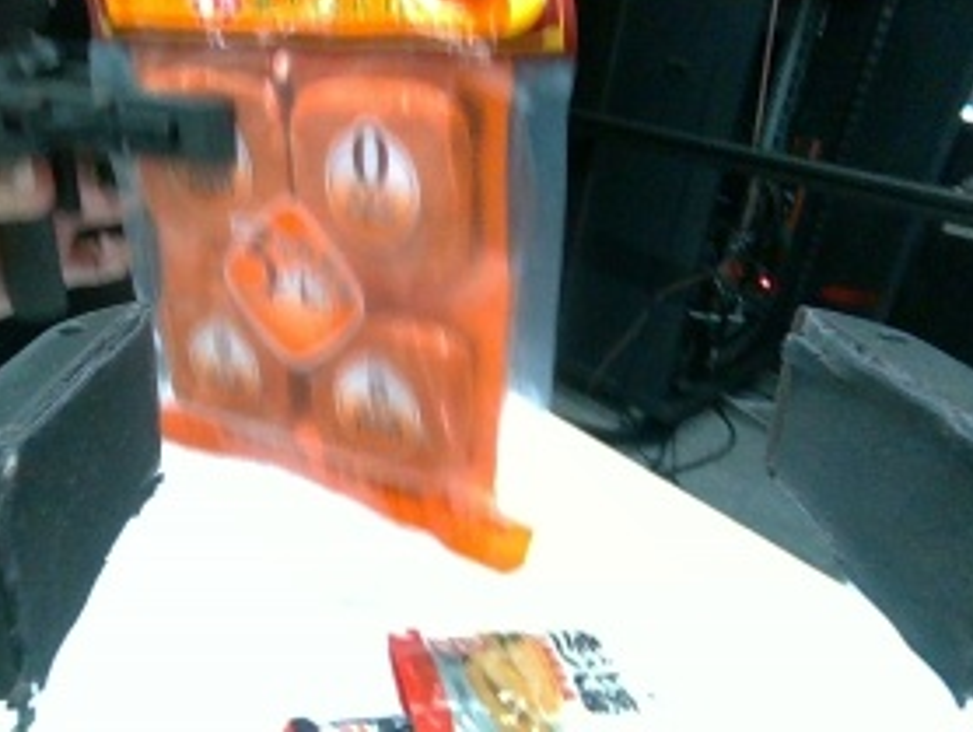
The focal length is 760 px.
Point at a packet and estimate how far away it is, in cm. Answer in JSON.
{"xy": [355, 8], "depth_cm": 22.9}
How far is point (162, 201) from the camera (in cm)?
29.2
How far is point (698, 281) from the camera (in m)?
1.76
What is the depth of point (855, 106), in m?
1.80
